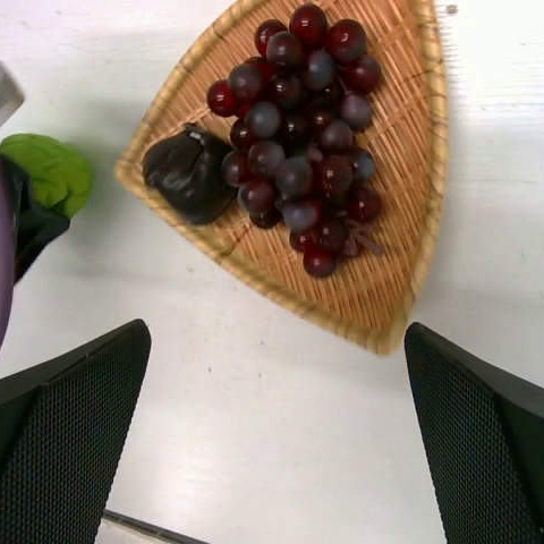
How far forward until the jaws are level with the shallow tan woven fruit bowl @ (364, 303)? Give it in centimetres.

8.2 centimetres

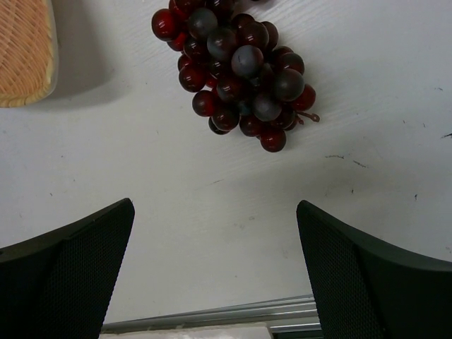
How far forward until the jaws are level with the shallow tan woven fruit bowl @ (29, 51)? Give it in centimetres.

16.7 centimetres

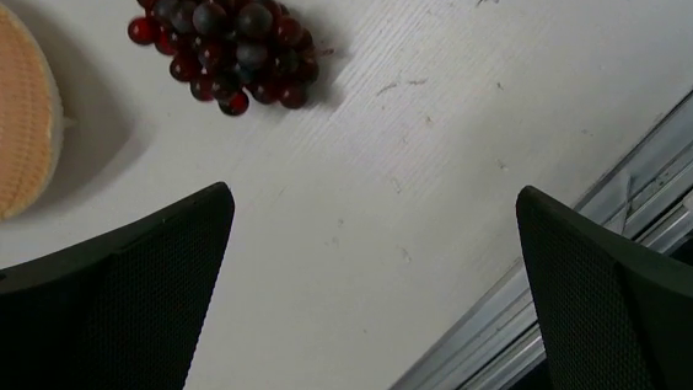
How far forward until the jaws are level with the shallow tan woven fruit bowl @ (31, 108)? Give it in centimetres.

18.0 centimetres

